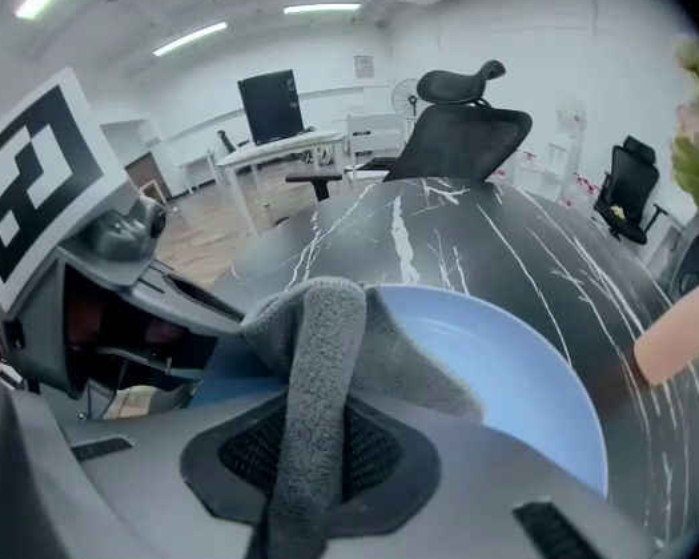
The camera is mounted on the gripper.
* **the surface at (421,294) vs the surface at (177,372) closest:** The surface at (177,372)
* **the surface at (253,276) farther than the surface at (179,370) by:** 15 cm
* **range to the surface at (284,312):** 10 cm
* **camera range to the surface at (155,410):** 10 cm
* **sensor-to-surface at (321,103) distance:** 344 cm
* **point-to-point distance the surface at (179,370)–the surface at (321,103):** 507 cm
